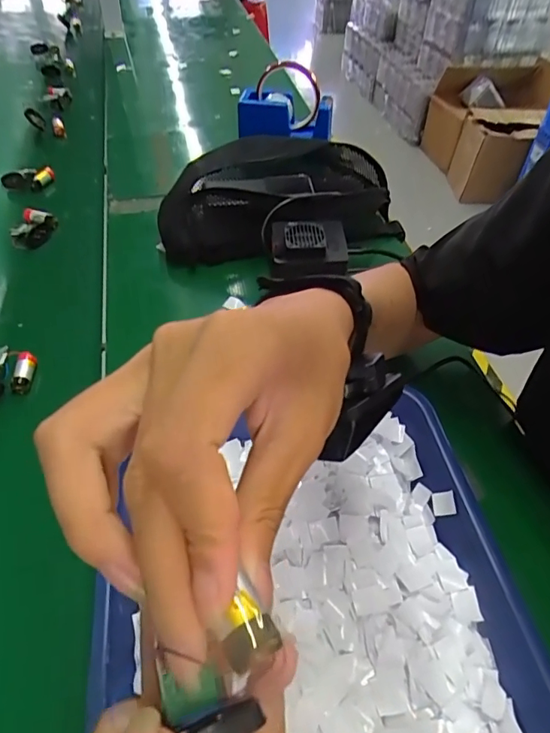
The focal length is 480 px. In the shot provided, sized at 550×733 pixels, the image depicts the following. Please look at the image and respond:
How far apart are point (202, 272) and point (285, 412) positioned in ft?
1.389

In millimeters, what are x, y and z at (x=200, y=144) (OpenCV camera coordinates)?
(-118, -354, 772)

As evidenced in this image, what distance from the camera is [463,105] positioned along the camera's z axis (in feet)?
7.980

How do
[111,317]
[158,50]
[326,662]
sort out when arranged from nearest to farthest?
[326,662] < [111,317] < [158,50]

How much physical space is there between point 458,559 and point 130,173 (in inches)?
26.12

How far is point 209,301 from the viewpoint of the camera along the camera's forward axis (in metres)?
0.613

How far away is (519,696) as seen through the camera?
27.2 centimetres

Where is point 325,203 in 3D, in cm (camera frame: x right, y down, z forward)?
(5.5, -17.7, 52.6)

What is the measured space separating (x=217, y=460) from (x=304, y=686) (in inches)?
8.67

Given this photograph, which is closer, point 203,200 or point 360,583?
point 360,583

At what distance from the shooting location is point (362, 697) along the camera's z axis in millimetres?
273

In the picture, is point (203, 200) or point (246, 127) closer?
point (203, 200)

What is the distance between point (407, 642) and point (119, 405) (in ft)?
0.770

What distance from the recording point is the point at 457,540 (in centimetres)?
32.4

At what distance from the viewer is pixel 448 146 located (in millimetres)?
2393

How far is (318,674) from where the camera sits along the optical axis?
10.96 inches

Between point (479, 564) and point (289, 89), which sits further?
point (289, 89)

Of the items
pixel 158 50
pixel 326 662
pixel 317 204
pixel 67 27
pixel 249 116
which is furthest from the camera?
pixel 158 50

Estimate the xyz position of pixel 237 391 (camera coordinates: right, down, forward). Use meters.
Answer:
(-0.010, 0.007, 0.133)

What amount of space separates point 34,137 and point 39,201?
18.5 centimetres

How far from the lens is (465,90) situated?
242.6 cm

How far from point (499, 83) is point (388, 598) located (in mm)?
2811

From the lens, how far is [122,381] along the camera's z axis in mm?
161
